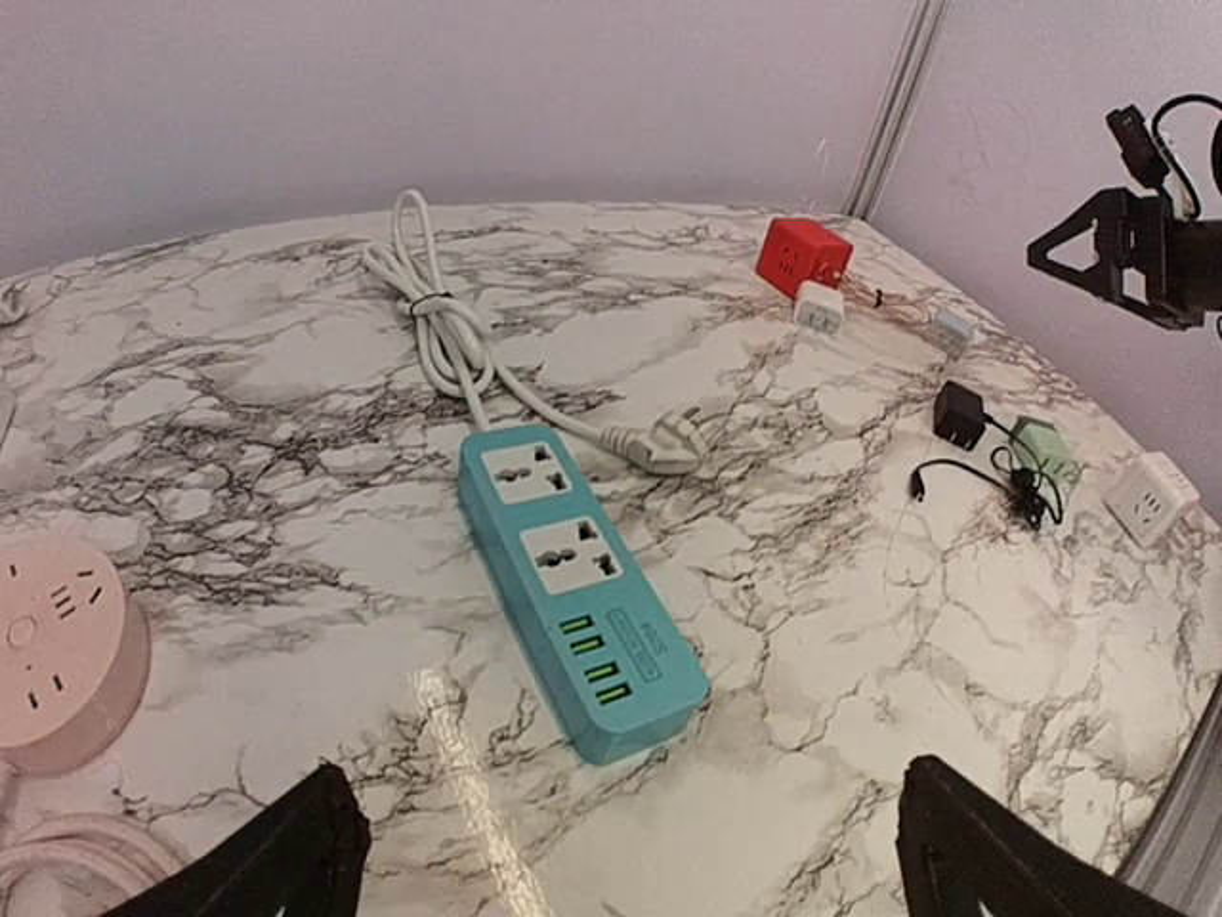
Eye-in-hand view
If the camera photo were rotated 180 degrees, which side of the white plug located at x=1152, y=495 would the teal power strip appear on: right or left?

Right

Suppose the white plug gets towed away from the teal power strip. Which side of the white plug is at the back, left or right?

Left

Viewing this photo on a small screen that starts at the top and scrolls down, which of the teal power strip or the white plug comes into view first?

The white plug

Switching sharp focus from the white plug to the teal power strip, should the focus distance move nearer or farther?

Nearer

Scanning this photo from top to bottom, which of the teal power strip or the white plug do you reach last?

The teal power strip

